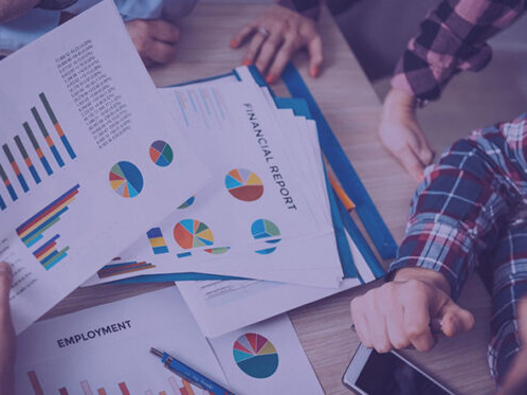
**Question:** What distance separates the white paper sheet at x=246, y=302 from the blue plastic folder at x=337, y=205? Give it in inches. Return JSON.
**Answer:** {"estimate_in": 5.5}

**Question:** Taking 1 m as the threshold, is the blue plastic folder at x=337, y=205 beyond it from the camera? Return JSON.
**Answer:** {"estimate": false}

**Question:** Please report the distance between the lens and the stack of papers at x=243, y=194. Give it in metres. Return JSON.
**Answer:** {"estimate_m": 0.597}

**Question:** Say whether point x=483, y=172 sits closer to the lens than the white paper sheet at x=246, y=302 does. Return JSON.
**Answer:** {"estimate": false}

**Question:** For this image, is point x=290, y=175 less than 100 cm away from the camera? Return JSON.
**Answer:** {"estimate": true}

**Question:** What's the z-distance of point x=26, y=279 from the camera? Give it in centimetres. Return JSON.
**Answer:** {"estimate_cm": 49.4}

